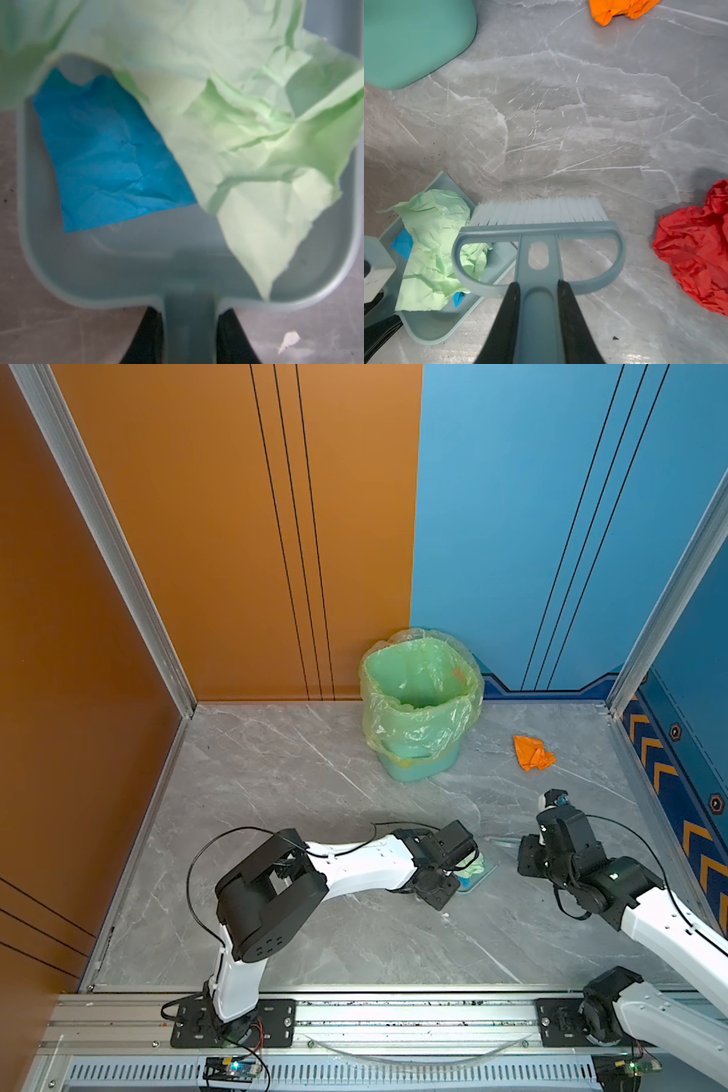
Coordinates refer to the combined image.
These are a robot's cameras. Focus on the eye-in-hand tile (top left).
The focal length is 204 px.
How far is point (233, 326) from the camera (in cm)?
7.3
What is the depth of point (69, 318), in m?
0.10
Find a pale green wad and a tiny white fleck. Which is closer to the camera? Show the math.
Pale green wad: at (236, 126), depth ≈ 6.0 cm
Tiny white fleck: at (288, 340), depth ≈ 10.3 cm
Depths: 6.0 < 10.3
Answer: pale green wad
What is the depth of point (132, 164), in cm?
7.9
